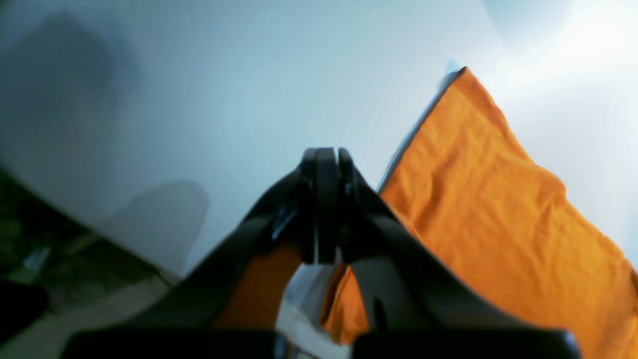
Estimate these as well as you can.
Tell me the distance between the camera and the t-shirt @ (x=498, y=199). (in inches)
Approx. 11.2 inches
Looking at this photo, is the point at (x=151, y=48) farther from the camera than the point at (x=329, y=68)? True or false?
False
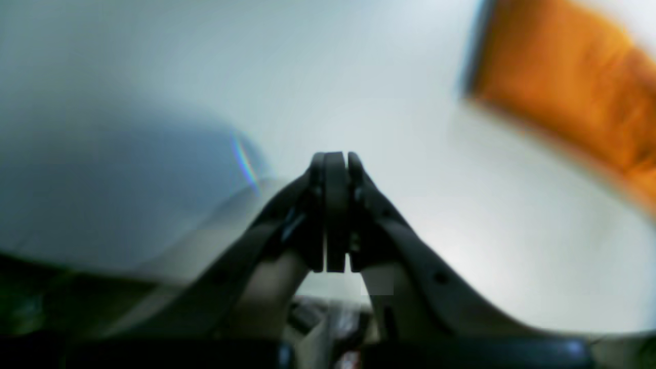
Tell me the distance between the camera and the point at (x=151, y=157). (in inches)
Approx. 5.1 inches
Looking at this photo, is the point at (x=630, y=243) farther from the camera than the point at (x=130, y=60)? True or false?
True
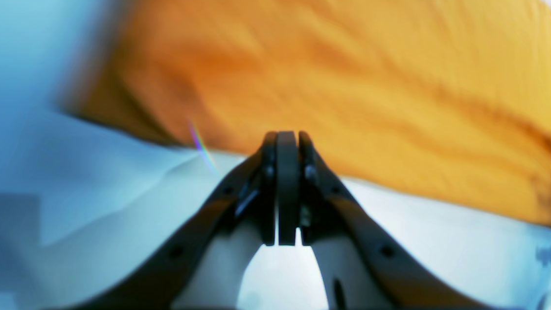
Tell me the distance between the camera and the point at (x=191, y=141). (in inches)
Approx. 5.5 inches
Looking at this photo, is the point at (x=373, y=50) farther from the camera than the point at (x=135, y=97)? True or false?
True
